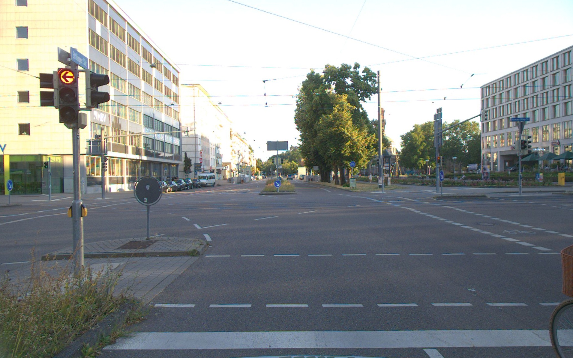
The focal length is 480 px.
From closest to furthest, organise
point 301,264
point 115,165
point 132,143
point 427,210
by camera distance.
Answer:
point 301,264
point 427,210
point 115,165
point 132,143

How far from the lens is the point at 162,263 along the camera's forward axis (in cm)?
896

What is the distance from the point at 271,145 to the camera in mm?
46281

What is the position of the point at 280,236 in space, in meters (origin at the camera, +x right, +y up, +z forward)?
(-0.15, -1.46, 13.02)

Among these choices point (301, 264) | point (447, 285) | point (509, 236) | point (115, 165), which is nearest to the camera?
point (447, 285)

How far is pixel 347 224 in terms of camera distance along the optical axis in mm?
15616

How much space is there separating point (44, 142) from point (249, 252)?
49.6 metres

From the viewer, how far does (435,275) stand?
25.6 feet

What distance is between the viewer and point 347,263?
29.6 feet

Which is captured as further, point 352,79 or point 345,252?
point 352,79

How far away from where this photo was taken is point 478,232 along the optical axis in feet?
44.1

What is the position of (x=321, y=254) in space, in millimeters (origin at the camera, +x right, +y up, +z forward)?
(710, -1480, 9923)

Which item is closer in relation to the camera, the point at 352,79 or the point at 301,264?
the point at 301,264

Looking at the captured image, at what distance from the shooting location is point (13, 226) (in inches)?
677

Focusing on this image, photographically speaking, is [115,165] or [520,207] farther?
[115,165]

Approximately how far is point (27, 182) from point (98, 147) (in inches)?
350

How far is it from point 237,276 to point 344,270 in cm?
187

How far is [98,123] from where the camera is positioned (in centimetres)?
5597

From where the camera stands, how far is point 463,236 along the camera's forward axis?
1259cm

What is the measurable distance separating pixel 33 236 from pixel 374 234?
9991mm

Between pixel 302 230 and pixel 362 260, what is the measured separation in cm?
501

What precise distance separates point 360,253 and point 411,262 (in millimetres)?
1326

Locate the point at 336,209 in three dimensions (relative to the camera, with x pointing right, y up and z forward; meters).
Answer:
(2.22, -1.27, 21.36)
